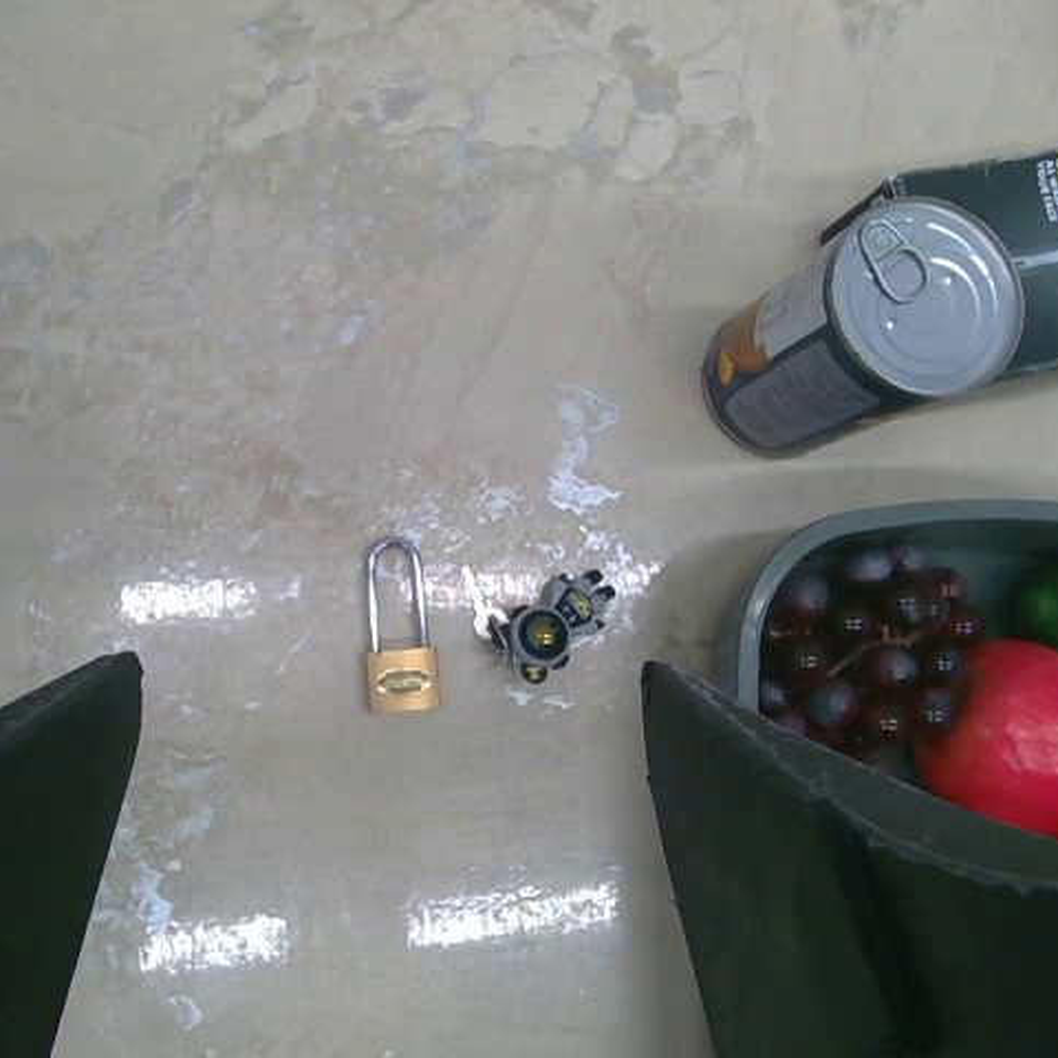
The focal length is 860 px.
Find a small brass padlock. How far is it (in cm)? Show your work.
Position in the image: (404, 677)
Edges: (395, 538), (404, 710)
Span in the image = √((404 − 395)² + (710 − 538)²) = 172 px
True span ≈ 7.4 cm
Depth = focal length × true span / span in the image = 860 × 7.4 / 172 = 37.0 cm
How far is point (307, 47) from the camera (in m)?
0.40
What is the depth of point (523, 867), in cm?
36.7
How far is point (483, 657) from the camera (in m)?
0.38
